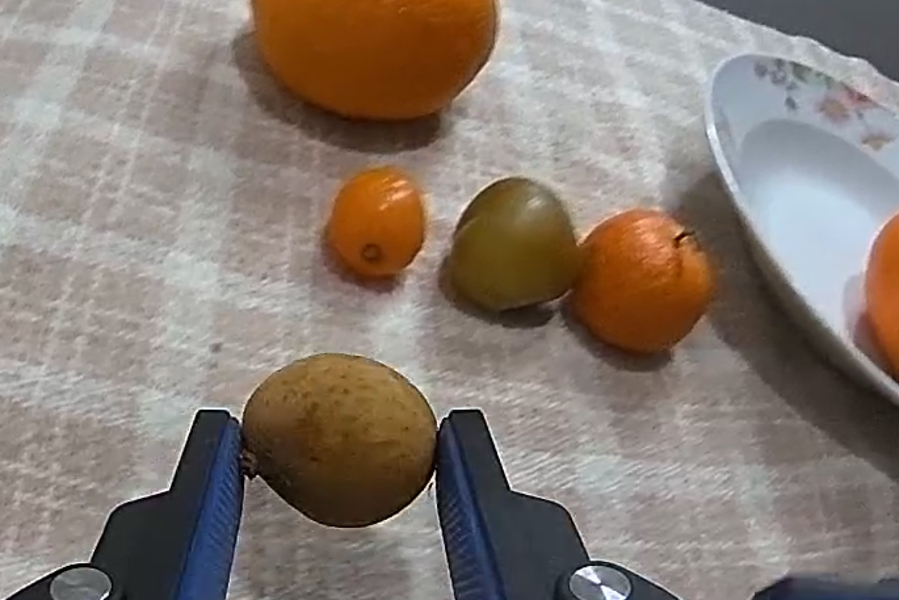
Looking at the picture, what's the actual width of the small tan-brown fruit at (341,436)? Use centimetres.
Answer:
2.8 cm
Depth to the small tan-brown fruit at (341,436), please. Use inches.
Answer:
4.5 in
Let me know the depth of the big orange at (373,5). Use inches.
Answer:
8.2 in
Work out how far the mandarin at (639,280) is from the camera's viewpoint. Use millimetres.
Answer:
190 mm
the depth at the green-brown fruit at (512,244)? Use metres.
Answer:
0.192 m
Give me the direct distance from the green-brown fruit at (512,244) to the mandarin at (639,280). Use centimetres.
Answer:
3.4 cm
